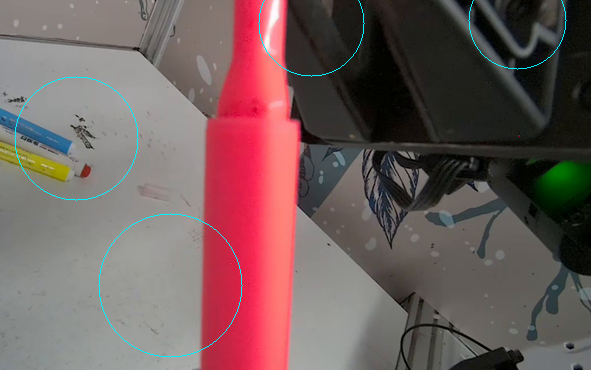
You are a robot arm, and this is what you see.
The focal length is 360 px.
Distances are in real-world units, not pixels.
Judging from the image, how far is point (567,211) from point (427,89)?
5.6 inches

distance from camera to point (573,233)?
7.3 inches

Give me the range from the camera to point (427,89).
3.2 inches

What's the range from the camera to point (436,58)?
2.9 inches

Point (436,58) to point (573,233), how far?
6.1 inches

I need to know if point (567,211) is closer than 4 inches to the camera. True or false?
false

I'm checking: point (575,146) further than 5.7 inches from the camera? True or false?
false

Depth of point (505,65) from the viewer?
3.1 inches

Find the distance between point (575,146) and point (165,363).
12.7 inches

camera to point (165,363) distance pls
12.2 inches

